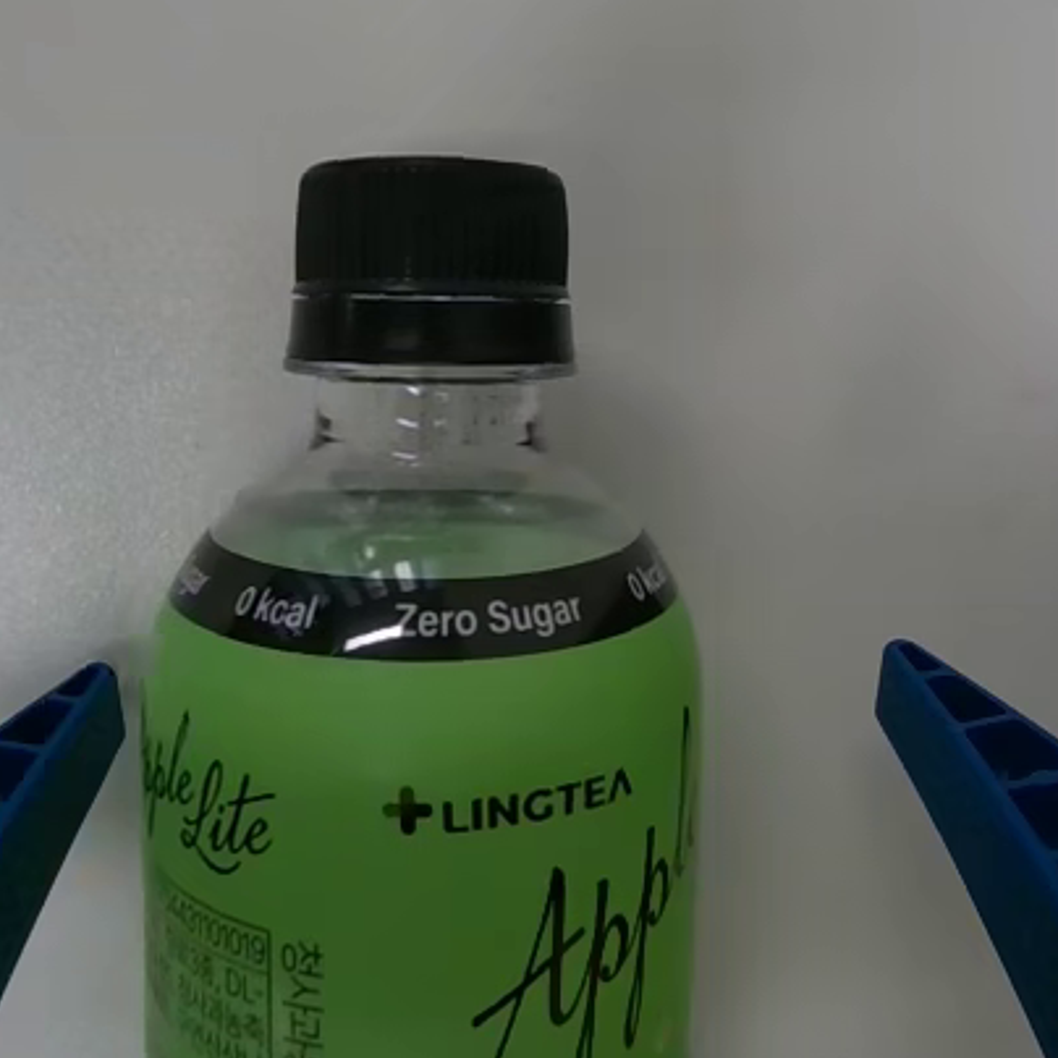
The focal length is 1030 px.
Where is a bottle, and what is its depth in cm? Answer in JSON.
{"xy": [428, 855], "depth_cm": 8.9}
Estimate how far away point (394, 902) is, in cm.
8.9
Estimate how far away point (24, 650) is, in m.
0.143
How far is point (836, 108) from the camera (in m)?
0.159
